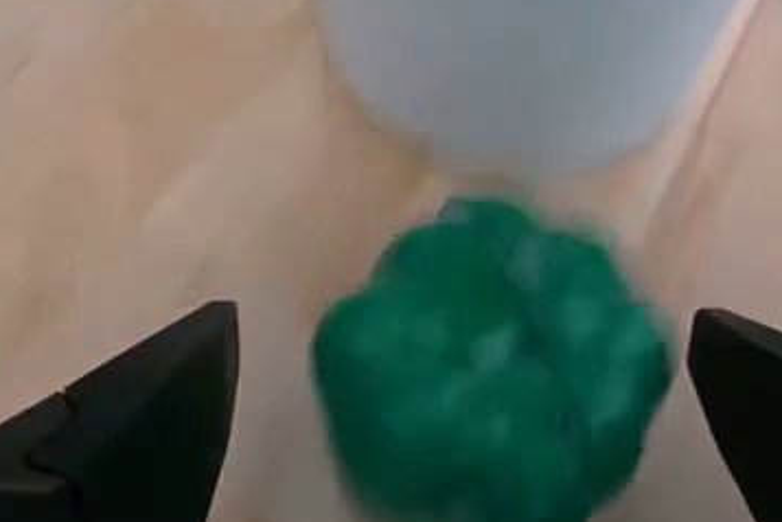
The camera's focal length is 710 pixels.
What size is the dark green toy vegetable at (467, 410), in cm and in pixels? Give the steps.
Real span ≈ 4.6 cm
Opposite edges: (375, 510), (609, 258)
Span in pixels = √((609 − 375)² + (510 − 258)²) = 344 px
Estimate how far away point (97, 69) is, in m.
0.175
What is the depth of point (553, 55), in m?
0.132
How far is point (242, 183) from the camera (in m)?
0.159
